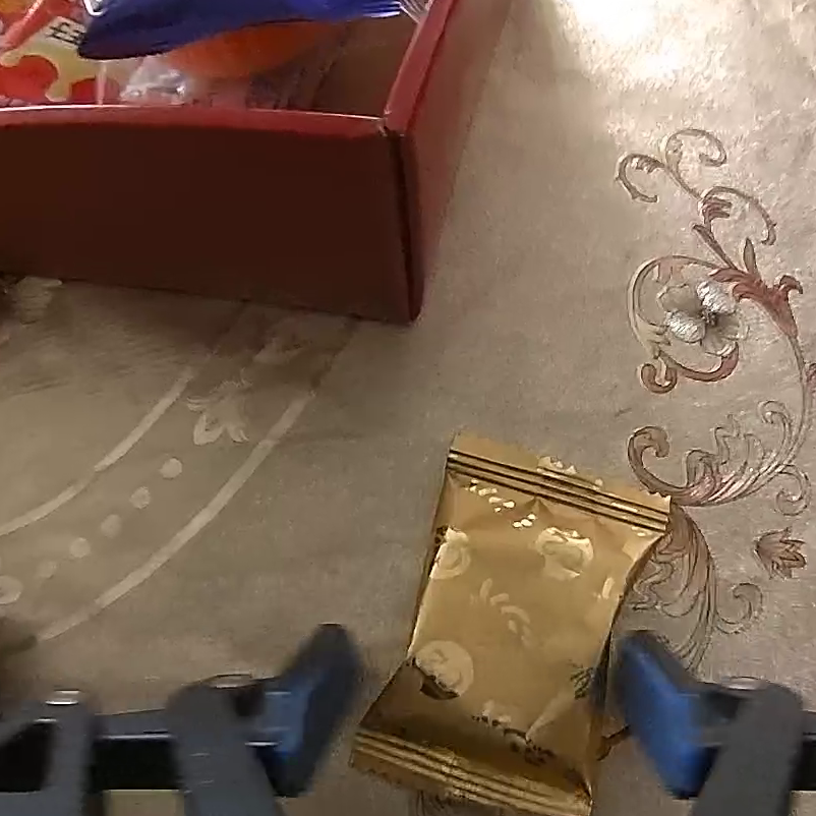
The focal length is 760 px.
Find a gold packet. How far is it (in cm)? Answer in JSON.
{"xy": [490, 709], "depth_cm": 14.5}
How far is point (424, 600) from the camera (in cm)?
15.2
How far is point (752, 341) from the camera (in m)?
0.184
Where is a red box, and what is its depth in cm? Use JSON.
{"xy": [298, 209], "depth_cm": 14.1}
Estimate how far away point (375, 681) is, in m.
0.155
